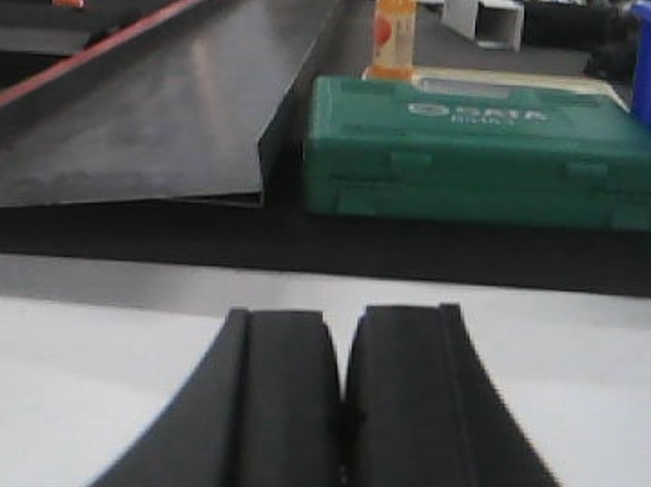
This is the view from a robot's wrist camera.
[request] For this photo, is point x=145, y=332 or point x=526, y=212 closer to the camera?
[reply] point x=145, y=332
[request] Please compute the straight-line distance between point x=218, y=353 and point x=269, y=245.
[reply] about 68.4 cm
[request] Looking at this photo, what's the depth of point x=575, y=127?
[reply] about 85.1 cm
